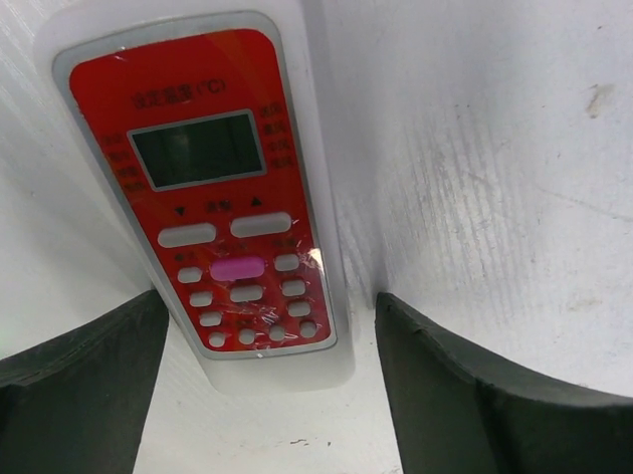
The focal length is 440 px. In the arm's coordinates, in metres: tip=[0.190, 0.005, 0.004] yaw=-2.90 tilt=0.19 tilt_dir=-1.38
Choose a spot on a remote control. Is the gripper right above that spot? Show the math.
Remote control: at (203, 181)
Spot straight below the gripper: (270, 295)
Error right in the image: about -0.013 m
Error up in the image: about 0.057 m
Image right, in the arm's axes = (cos(yaw), sin(yaw)) = (cos(-2.90), sin(-2.90)) = (-0.971, -0.239)
Image up, in the arm's axes = (-sin(yaw), cos(yaw)) = (0.239, -0.971)
Move = error right * image right + error up * image up = -0.013 * (-0.971, -0.239) + 0.057 * (0.239, -0.971) = (0.026, -0.052) m
Goal = tip + move = (0.190, 0.005) + (0.026, -0.052) = (0.216, -0.047) m
Length of the move = sqrt(0.026^2 + (-0.052)^2) = 0.058 m
Lined up (within 0.02 m)? 0.058 >= 0.02, so no
